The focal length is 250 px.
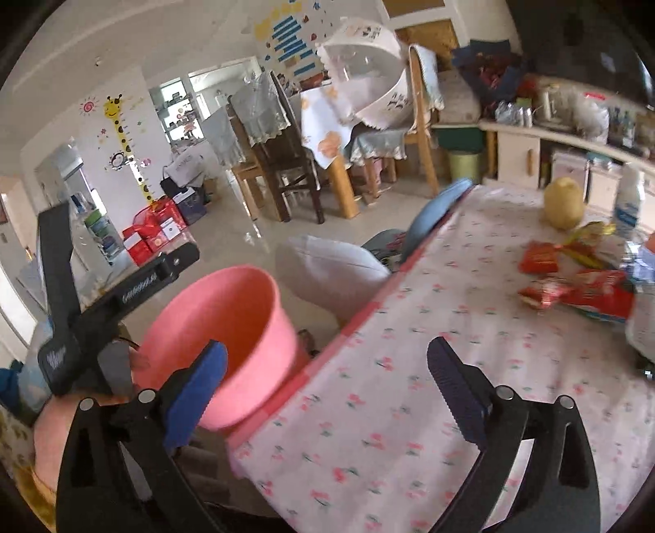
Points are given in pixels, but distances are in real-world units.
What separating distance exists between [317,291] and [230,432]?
0.260 meters

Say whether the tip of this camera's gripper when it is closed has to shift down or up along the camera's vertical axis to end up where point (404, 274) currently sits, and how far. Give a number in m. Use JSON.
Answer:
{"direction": "up", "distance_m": 0.032}

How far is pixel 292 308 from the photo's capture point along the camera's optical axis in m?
1.037

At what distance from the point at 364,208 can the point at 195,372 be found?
153.0 centimetres

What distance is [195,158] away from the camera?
259.0 cm

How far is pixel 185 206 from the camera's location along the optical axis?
255.5 cm

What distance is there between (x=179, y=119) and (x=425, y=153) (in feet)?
12.166

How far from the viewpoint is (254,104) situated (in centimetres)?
106.2

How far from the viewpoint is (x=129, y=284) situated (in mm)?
117

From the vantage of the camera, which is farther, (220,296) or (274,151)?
(274,151)

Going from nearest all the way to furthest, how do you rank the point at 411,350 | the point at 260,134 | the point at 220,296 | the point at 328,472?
the point at 328,472 < the point at 411,350 < the point at 220,296 < the point at 260,134

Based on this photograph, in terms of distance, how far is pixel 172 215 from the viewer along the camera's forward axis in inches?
95.58

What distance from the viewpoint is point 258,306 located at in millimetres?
330

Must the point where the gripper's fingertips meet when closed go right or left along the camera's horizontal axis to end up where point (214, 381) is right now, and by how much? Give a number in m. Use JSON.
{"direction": "left", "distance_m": 0.050}

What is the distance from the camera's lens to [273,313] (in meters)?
0.233

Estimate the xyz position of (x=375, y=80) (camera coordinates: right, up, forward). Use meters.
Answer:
(0.253, 1.047, 1.078)

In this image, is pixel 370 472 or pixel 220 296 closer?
pixel 370 472

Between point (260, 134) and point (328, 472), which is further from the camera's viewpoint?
point (260, 134)

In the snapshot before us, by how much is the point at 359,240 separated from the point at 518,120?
1068 mm

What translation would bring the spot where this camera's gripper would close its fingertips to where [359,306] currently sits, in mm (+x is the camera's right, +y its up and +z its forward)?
(41, -12, 224)

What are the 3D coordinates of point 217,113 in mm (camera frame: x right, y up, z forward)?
(-722, 1013, 1273)

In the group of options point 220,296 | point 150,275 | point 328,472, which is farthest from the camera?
point 220,296

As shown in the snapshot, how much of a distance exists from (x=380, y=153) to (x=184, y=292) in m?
1.327

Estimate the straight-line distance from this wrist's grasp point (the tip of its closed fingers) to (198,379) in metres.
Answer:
0.071

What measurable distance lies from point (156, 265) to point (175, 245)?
269.2cm

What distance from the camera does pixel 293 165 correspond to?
1.353 m

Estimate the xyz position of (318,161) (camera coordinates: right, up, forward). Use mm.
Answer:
(-57, 579, 1239)
